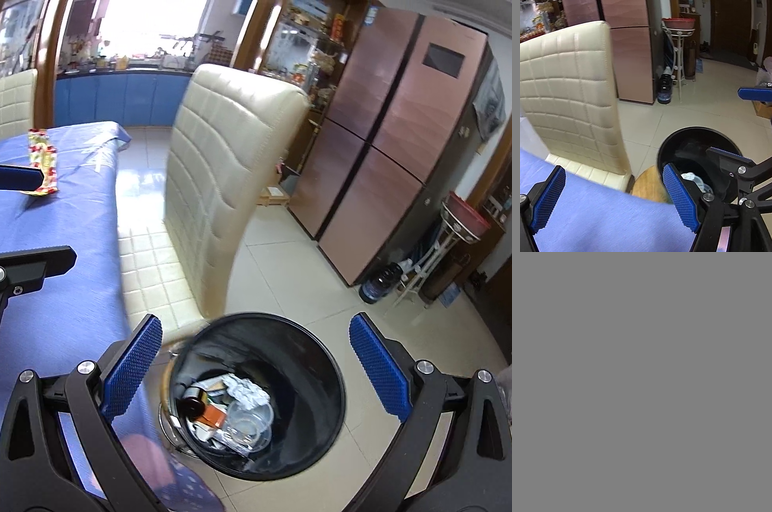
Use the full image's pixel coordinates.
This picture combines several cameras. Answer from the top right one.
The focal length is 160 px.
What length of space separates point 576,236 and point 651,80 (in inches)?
55.21

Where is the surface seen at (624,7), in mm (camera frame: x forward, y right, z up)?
(1002, -116, 943)

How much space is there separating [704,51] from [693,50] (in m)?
1.588

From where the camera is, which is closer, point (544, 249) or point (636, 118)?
point (544, 249)

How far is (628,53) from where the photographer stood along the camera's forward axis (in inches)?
51.02

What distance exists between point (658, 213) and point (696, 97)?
170.9cm

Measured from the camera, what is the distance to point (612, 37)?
121.5cm

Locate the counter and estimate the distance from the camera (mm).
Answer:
[604,220], 180 mm

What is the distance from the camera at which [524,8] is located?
1.063 metres

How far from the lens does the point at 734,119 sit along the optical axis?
1454 mm

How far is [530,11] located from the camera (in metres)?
1.177

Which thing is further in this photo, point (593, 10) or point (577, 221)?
point (593, 10)

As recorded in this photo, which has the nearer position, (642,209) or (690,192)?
(690,192)

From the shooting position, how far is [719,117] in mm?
1472

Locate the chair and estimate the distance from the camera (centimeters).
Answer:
[568,94], 36.6 centimeters

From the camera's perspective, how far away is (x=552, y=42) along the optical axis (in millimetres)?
294

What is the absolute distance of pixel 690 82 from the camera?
2005 mm

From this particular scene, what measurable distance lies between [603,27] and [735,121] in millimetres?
1544

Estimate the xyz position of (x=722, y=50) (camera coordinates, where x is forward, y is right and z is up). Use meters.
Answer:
(3.101, 1.891, 1.731)

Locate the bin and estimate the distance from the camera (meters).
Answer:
(668,153), 0.385 meters
